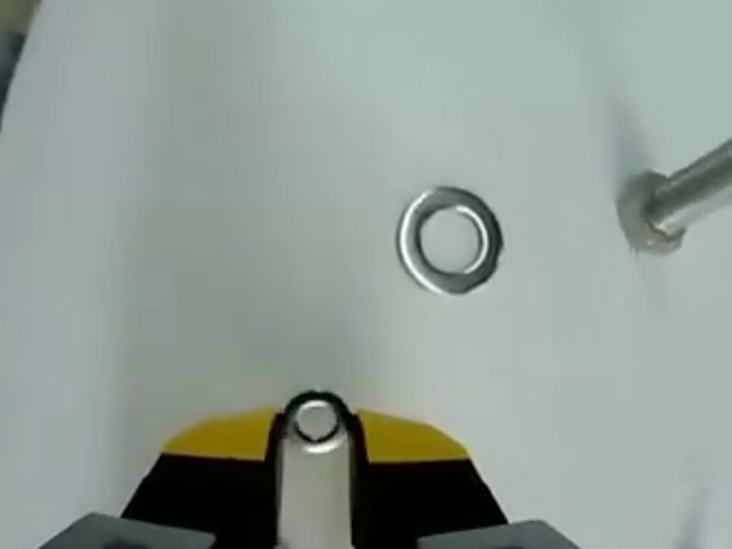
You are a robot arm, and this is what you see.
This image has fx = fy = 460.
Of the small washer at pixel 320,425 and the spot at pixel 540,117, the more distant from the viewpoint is the spot at pixel 540,117.
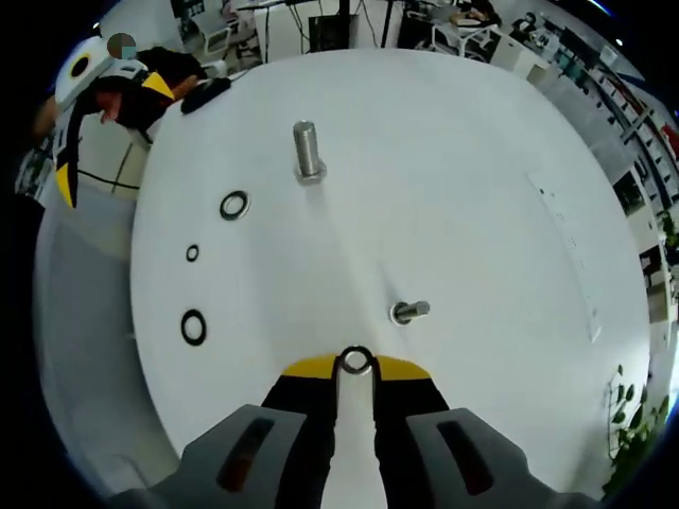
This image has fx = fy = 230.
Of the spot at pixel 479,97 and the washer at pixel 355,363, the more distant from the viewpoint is the spot at pixel 479,97.
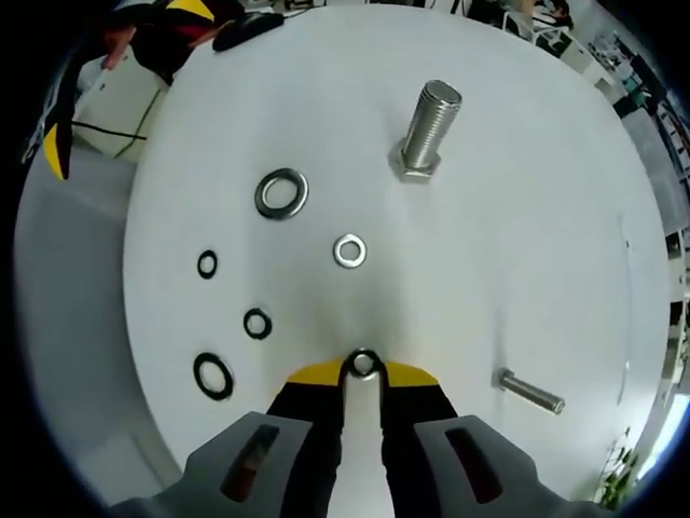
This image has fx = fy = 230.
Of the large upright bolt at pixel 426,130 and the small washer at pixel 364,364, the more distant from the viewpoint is the small washer.
